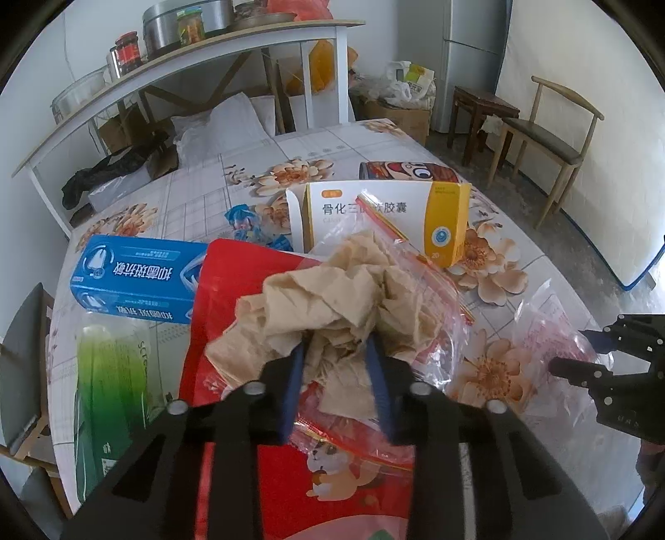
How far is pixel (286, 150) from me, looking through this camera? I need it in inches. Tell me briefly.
It's roughly 14.5 inches from the lens.

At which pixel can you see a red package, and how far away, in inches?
(245, 283), 4.9 inches

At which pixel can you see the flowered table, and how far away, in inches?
(208, 195), 12.1 inches

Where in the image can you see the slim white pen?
This image doesn't seem to have a slim white pen in it.

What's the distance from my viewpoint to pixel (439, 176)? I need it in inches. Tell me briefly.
Pixel (439, 176) sits about 7.8 inches away.

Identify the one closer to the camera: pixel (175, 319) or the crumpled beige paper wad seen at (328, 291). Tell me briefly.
Should be the crumpled beige paper wad seen at (328, 291).

